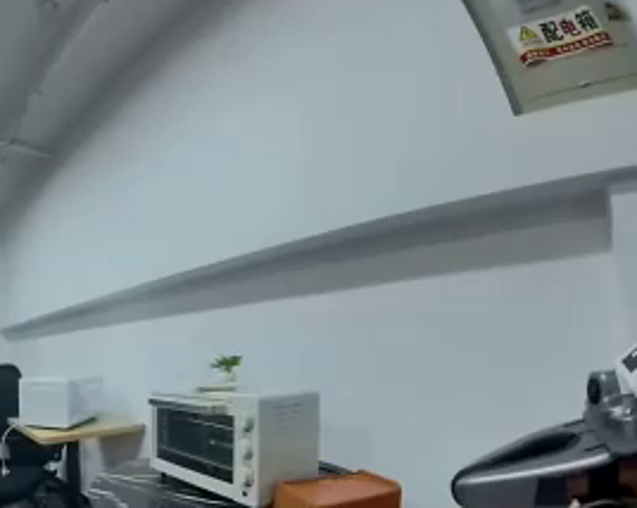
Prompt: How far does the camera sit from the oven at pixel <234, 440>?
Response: 0.72 metres

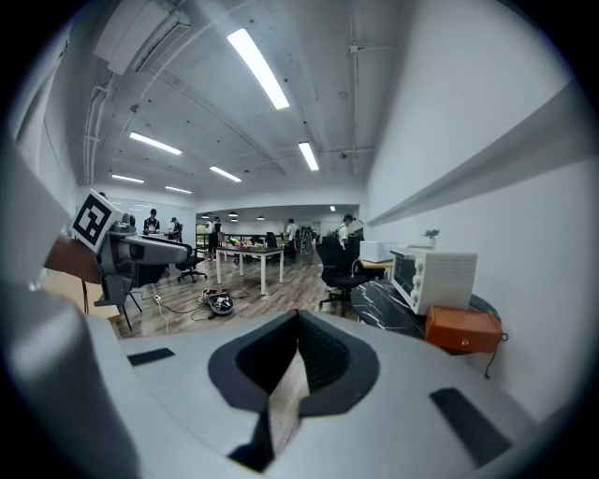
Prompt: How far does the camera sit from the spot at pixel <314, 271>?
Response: 4.00 metres

